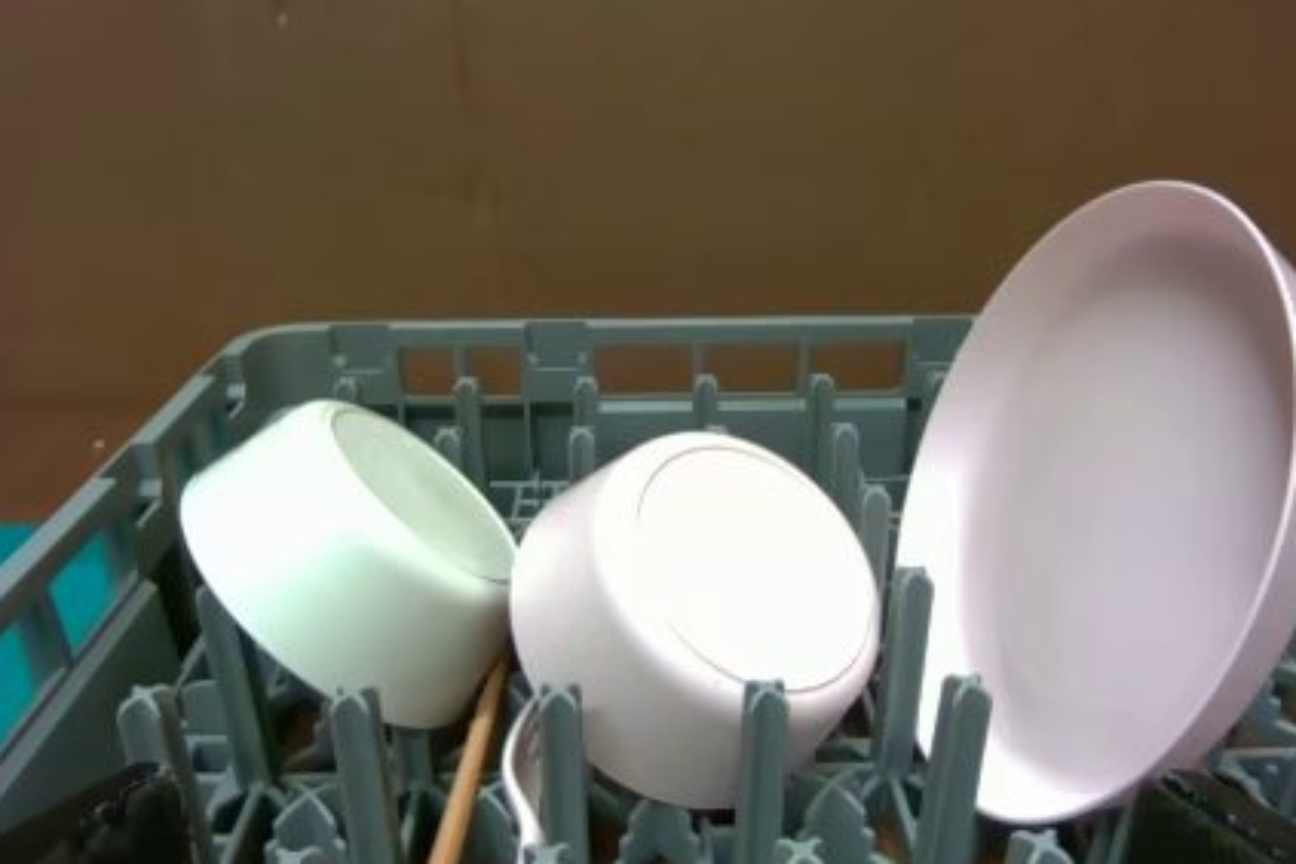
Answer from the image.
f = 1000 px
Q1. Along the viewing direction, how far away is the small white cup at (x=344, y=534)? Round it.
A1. 11 inches

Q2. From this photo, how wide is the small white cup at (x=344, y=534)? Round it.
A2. 4 inches

